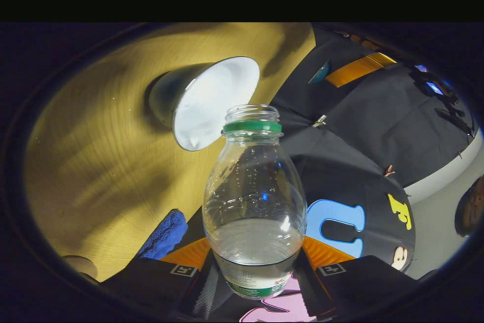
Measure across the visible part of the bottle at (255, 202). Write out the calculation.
Real size ≈ 6.1 cm
Edges: (203, 202), (305, 202)
Size in pixels = 305 − 203 = 102 px
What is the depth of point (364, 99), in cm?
48.3
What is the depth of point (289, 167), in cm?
8.9
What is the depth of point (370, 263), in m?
0.062
